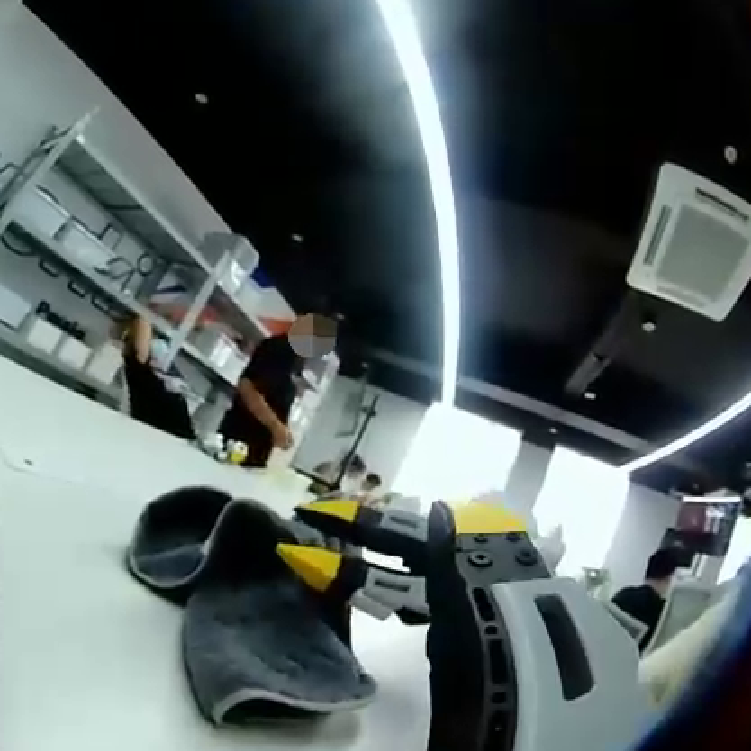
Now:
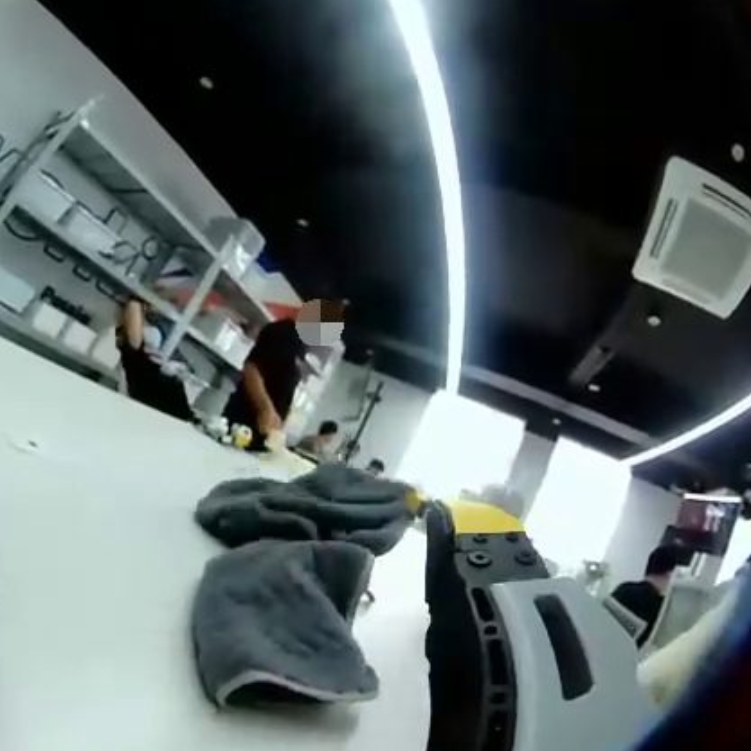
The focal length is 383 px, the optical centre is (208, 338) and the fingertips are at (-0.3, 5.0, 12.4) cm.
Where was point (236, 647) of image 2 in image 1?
[229, 666]
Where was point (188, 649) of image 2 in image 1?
[180, 667]
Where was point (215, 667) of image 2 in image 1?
[209, 684]
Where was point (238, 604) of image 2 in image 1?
[229, 625]
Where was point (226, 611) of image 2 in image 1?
[216, 632]
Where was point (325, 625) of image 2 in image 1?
[317, 643]
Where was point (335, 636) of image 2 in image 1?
[328, 653]
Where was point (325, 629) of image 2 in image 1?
[317, 647]
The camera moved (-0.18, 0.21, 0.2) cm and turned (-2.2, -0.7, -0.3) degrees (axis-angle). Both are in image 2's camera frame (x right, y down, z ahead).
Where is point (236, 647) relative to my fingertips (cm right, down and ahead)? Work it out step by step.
Match in image 1: (229, 666)
Lens distortion: too large to triangulate
Depth ≈ 15.9 cm
Right of the camera ≈ 1.6 cm
Down from the camera ≈ 17.0 cm
Offset = (right, down, depth) - fingertips = (1.6, 17.0, 15.9) - (-0.3, 5.0, 12.4) = (1.9, 12.0, 3.5) cm
Between the fingers? no
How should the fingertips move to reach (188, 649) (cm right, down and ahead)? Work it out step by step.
Match in image 1: (180, 667)
Lens distortion: too large to triangulate
Depth ≈ 17.6 cm
Right of the camera ≈ -1.2 cm
Down from the camera ≈ 19.0 cm
Offset = (right, down, depth) - fingertips = (-1.2, 19.0, 17.6) - (-0.3, 5.0, 12.4) = (-0.9, 14.0, 5.2) cm
Between the fingers? no
